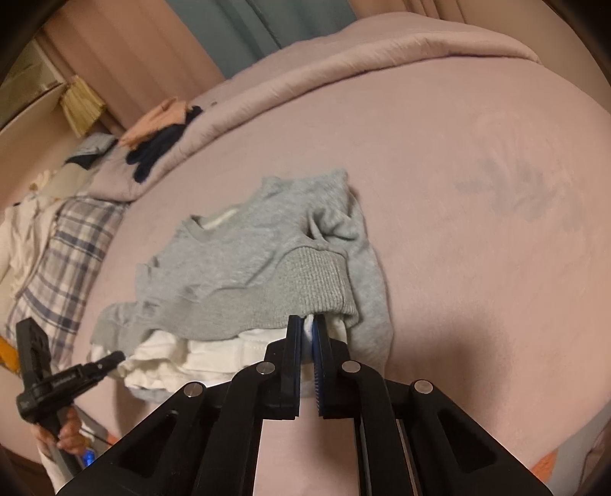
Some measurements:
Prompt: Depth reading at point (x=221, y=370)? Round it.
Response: ~17 cm

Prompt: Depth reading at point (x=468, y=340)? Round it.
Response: ~12 cm

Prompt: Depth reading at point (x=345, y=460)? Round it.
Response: ~11 cm

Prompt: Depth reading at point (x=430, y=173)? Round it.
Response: ~21 cm

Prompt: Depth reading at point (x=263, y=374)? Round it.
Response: ~8 cm

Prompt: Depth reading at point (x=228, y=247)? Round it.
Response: ~26 cm

